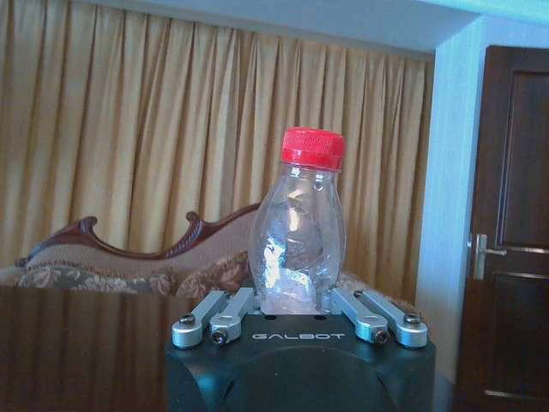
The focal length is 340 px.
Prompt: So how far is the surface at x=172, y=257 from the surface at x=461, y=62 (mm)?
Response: 2113 millimetres

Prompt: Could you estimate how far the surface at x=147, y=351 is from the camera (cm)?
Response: 49.2 centimetres

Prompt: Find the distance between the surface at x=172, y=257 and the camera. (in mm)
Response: 1921 millimetres

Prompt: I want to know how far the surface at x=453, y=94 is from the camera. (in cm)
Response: 210.9 centimetres

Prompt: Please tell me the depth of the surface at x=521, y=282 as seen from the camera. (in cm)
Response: 176.7 centimetres

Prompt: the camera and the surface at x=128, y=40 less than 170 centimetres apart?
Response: no

